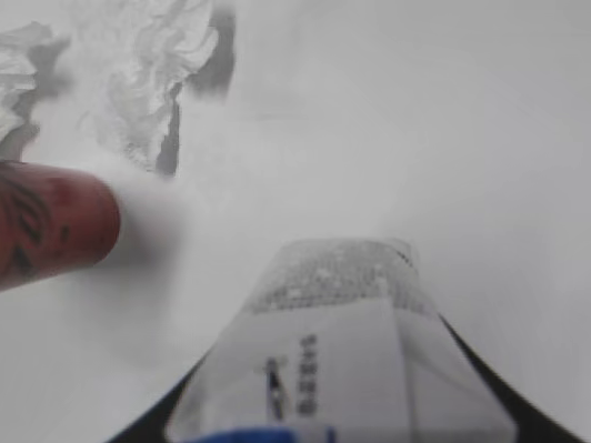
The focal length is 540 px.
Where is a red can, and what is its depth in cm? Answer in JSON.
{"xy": [42, 228], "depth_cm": 21.2}
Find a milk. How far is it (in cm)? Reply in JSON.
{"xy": [342, 412], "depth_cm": 6.0}
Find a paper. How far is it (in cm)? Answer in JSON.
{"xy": [143, 67], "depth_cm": 28.2}
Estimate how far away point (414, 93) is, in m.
0.31
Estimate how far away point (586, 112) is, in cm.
31.6
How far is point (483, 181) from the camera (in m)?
0.32
